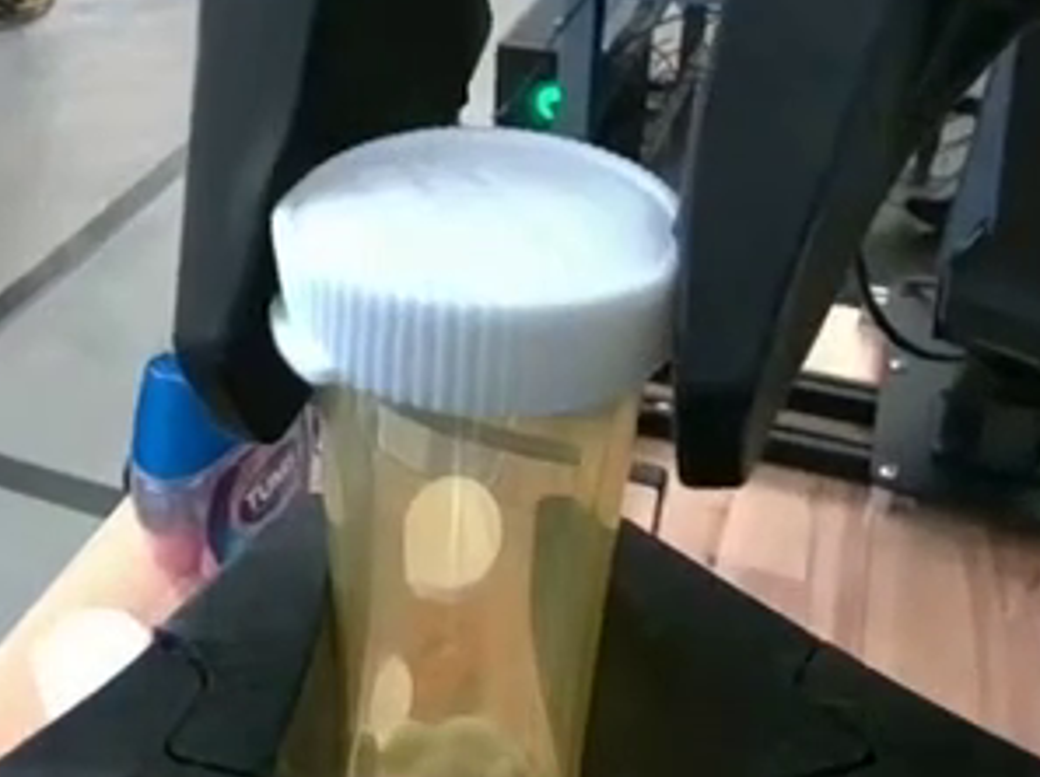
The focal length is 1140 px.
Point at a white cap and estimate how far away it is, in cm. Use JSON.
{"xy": [470, 239], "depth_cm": 7.5}
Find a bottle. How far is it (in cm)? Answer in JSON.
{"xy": [211, 484], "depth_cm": 36.8}
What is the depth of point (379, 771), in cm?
9.1
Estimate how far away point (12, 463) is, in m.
1.962
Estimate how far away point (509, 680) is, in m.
0.085
